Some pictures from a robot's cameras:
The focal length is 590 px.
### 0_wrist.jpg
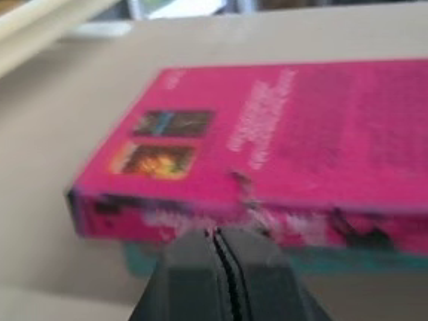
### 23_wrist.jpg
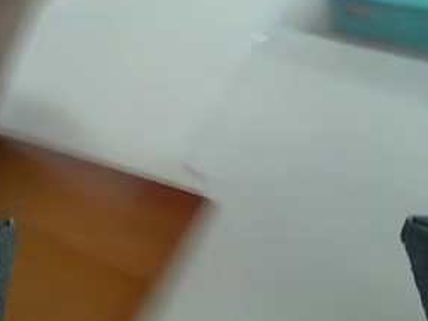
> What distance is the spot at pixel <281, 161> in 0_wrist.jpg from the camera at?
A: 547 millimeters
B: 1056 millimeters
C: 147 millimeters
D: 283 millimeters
D
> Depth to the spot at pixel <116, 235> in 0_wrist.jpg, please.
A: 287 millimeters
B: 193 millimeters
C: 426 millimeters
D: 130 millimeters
A
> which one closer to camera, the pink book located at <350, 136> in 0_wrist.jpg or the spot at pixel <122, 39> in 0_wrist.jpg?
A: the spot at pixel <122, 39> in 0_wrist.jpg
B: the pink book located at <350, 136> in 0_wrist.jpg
B
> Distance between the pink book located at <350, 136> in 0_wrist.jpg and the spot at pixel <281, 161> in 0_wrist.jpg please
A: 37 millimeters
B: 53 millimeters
A
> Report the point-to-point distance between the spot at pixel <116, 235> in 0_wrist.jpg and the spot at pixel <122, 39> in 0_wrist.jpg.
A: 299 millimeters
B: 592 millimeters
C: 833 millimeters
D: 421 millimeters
D
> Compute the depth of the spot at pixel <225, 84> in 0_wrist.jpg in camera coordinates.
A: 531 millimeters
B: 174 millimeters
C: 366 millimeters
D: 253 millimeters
C
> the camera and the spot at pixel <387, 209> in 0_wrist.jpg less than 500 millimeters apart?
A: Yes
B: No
A
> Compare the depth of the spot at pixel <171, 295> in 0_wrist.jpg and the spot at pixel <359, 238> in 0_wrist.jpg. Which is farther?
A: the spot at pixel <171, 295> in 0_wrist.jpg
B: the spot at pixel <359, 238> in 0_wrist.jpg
B
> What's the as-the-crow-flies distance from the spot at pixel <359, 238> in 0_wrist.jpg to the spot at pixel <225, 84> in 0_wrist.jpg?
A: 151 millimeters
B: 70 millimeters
A
